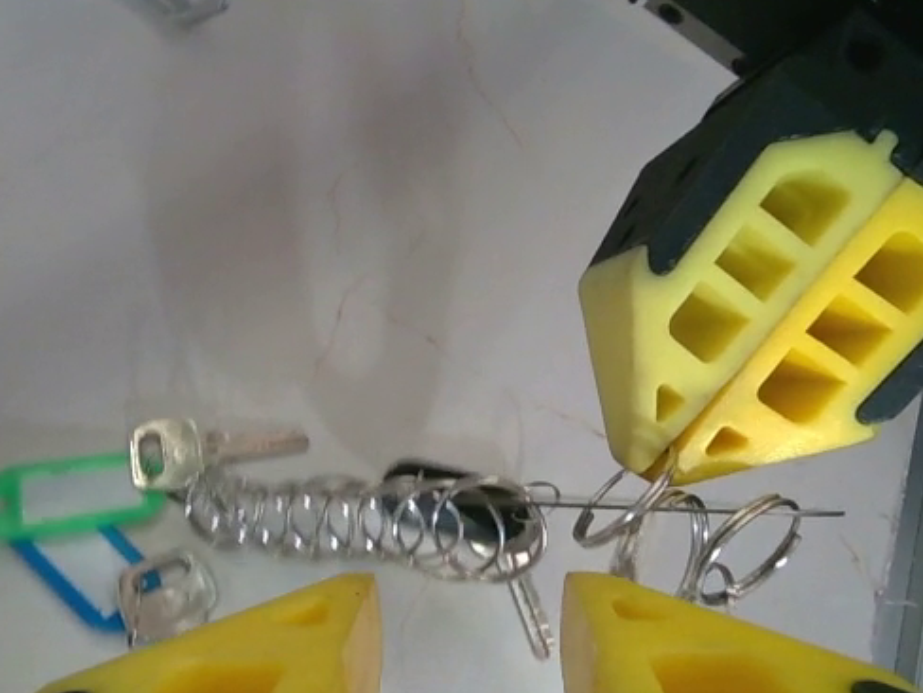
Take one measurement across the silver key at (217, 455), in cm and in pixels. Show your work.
Actual span ≈ 4.5 cm
Opposite edges: (129, 455), (282, 455)
Apparent span = 282 - 129 = 153 px
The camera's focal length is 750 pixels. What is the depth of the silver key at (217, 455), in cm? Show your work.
Depth = focal length · actual span / apparent span = 750 · 4.5 / 153 = 22.1 cm
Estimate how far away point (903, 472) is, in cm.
31.5
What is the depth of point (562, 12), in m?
0.436
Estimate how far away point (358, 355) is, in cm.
26.5
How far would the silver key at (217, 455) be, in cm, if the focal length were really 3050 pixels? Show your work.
Depth = focal length · actual span / apparent span = 3050 · 4.5 / 153 = 89.7 cm
